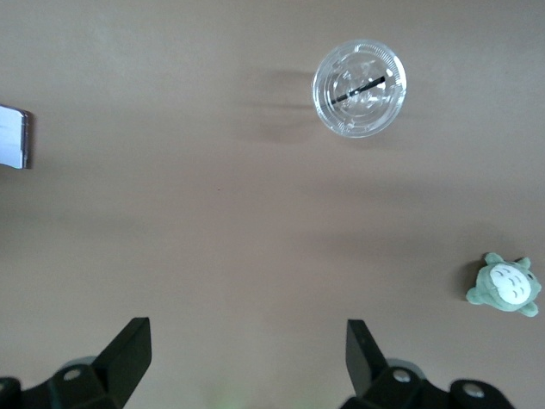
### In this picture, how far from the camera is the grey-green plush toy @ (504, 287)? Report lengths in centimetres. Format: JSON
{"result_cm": 50.3}

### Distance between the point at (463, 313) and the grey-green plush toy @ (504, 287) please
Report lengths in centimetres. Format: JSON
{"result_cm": 10.9}

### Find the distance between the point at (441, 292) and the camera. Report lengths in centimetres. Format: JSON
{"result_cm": 57.5}

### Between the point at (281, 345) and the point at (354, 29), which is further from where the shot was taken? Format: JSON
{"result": "point at (281, 345)"}

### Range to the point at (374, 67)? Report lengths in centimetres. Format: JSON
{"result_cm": 34.8}

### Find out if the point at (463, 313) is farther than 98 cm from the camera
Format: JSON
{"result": false}

